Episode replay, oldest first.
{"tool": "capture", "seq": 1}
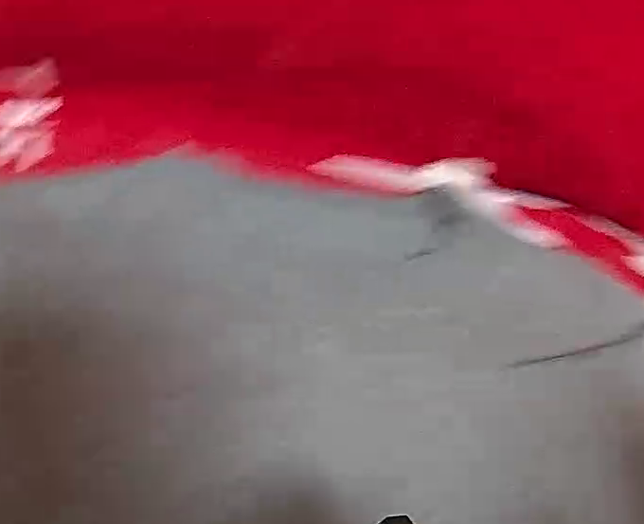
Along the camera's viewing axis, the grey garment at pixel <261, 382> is 19 cm out.
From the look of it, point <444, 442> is 19 cm from the camera.
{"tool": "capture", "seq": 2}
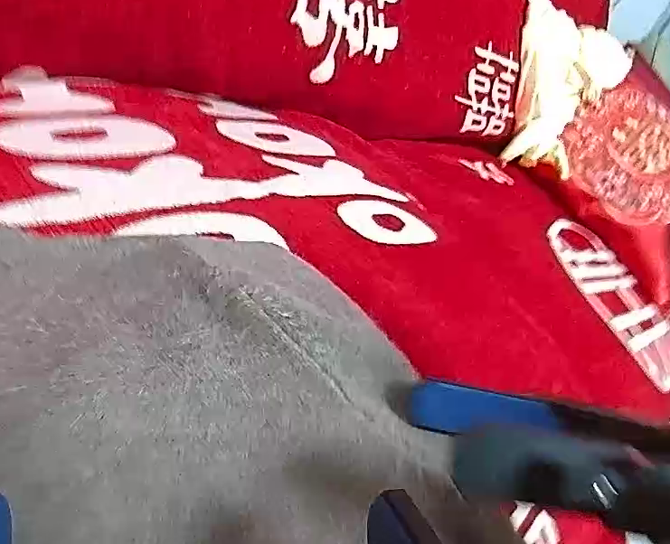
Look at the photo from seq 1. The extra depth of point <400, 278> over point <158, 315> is 6 cm.
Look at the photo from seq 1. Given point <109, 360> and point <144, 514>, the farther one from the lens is point <109, 360>.
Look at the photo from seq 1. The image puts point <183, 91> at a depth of 28 cm.
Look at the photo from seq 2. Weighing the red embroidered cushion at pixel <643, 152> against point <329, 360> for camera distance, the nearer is point <329, 360>.
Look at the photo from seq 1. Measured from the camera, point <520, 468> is 20 cm away.
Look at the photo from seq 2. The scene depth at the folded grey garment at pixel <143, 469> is 13 cm.
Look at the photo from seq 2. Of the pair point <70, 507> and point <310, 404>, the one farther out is point <310, 404>.
